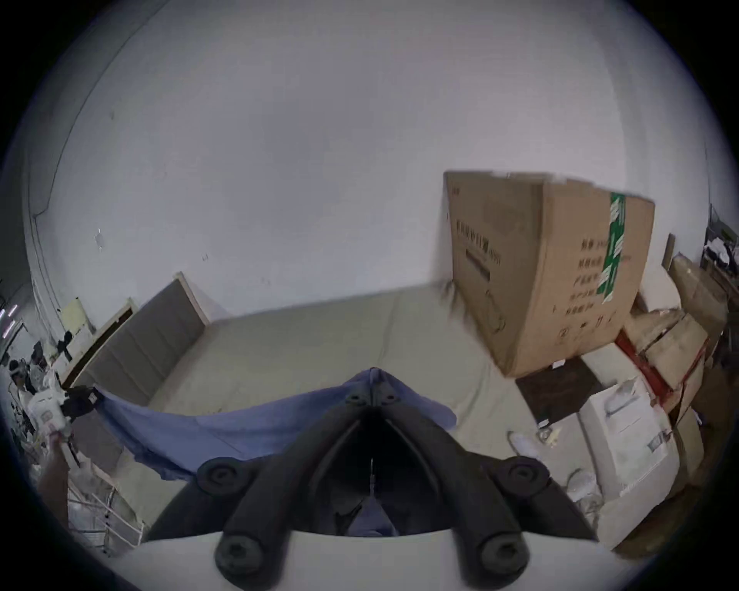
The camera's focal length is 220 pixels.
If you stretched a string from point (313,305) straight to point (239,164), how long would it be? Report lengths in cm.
77.2 cm
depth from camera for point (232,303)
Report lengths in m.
1.120 m
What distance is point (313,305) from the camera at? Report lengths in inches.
42.3 in
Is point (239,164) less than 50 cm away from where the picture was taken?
Nope
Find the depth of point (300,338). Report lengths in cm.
86.1 cm
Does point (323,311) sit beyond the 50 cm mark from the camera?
Yep
